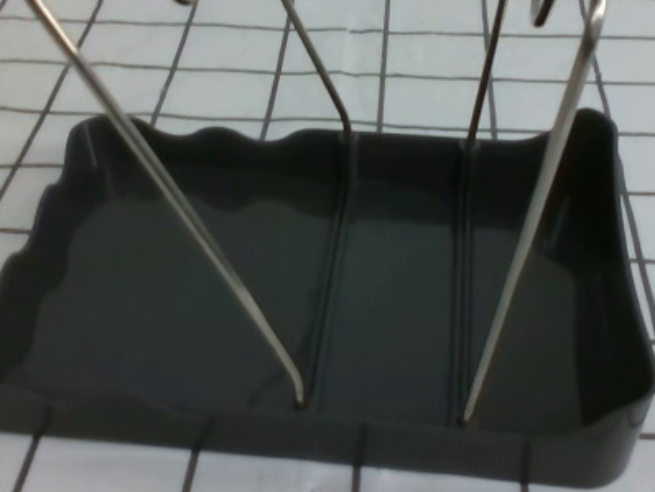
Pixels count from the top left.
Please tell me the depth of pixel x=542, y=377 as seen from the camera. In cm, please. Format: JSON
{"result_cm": 32.8}
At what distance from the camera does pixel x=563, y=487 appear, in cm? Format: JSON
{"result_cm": 30.0}
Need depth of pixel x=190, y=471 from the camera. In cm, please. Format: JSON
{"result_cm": 30.4}
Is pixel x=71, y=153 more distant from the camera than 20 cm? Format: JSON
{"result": true}
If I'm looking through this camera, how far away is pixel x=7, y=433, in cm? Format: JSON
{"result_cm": 31.5}
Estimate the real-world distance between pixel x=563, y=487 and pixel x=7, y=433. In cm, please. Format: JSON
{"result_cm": 17.3}
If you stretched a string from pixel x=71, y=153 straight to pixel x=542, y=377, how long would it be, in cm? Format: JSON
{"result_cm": 19.8}
